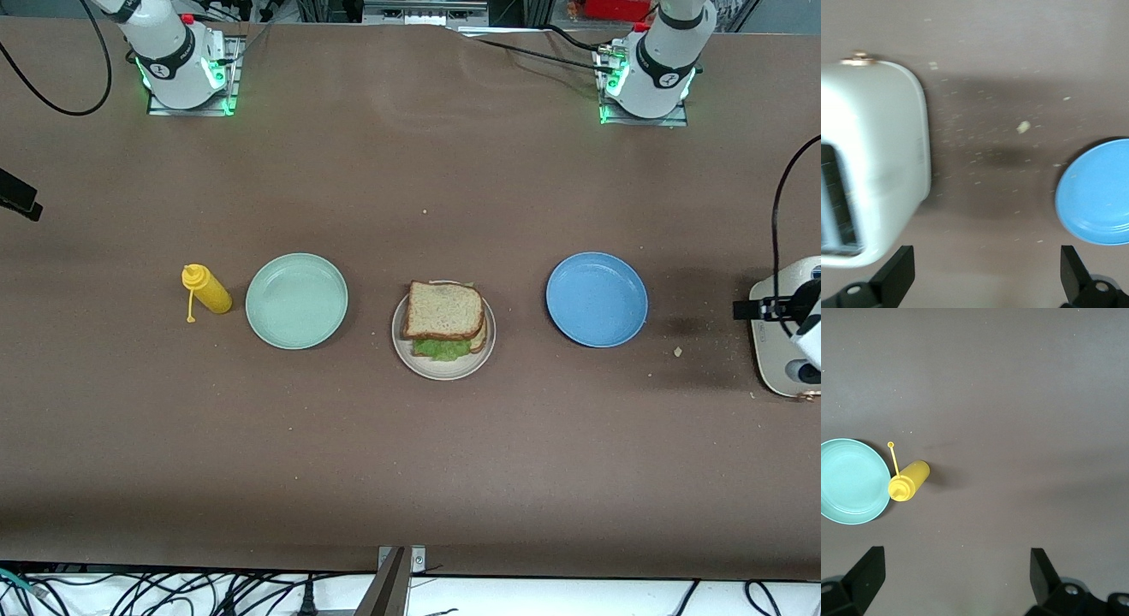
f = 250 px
**Question:** Gripper-to-toaster at (861,160) alignment offset, please. Use centimeters. Just the number. Count right and up as positive.
**Answer:** -12.6, +5.2

**Question:** How far does the hand need to go straight ahead to be even with the toaster at (861,160)? Use centimeters. Just the number.
**Answer:** 7.5

